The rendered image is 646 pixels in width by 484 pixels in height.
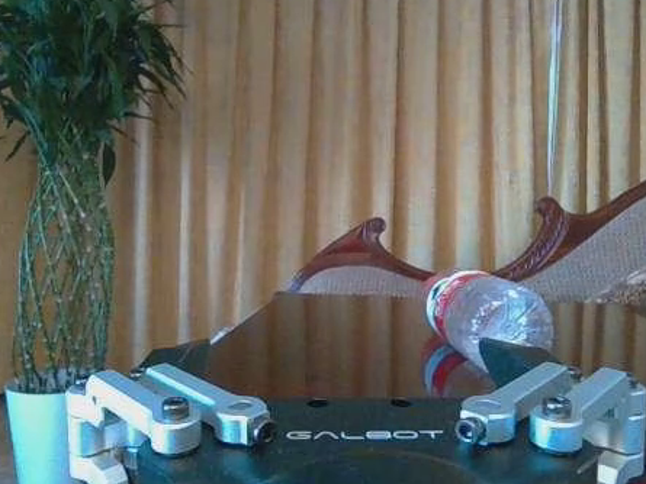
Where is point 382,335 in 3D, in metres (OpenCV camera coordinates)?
(0.054, 0.085, 0.524)

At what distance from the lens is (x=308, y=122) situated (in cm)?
242.1

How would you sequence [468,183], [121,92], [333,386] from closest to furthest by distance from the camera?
[333,386], [121,92], [468,183]

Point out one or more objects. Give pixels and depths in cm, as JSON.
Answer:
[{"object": "bottle", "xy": [489, 313], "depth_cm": 40.8}]

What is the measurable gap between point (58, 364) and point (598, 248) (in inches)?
71.29

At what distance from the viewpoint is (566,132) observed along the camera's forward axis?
7.547 ft

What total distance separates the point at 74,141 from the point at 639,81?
2.182 meters

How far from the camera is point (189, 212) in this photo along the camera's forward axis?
2.466m

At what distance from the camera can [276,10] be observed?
7.906ft

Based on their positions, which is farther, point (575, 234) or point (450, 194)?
point (450, 194)

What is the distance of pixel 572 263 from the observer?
1821mm

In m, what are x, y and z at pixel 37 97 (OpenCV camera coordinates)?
(-0.893, -0.452, 1.750)

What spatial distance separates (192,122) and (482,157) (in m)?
1.248

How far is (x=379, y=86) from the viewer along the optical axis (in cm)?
238.2

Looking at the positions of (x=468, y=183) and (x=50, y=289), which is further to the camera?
(x=468, y=183)

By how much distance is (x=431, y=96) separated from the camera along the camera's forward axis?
2363mm

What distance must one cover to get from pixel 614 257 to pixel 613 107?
0.856 metres

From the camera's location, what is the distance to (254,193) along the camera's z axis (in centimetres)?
246.2
